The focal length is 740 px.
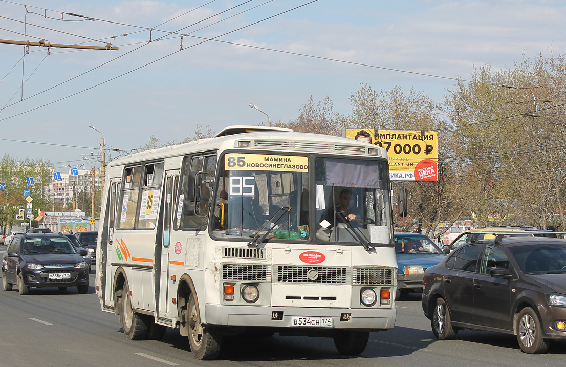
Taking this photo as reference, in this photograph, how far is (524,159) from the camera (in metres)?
47.1

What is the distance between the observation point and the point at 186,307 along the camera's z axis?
10.00m

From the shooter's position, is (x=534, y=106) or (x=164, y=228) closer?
(x=164, y=228)

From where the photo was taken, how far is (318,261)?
9146 millimetres

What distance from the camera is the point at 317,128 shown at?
67.1 m

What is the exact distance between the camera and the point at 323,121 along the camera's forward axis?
6743 cm

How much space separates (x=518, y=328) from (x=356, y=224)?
9.26 ft

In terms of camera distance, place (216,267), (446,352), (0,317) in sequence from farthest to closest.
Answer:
(0,317), (446,352), (216,267)

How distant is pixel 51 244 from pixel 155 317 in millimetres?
13111

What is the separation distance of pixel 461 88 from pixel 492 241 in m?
45.2

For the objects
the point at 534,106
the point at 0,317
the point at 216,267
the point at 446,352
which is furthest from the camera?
the point at 534,106

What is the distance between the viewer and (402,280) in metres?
18.9

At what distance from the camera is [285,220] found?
919 centimetres

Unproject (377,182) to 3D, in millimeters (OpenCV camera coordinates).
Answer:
(1261, -14, 9830)

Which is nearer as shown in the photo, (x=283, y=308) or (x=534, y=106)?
(x=283, y=308)

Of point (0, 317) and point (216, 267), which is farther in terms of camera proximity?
point (0, 317)

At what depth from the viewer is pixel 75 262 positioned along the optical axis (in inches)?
862

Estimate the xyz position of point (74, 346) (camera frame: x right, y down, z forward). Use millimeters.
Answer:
(-3139, 2450, 11180)

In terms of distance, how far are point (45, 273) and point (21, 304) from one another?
9.47ft

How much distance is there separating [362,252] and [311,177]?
1.15m

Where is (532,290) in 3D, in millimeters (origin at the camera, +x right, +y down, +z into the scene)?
(3361, 1448, 9937)

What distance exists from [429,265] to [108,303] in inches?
353

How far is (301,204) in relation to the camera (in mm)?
9262
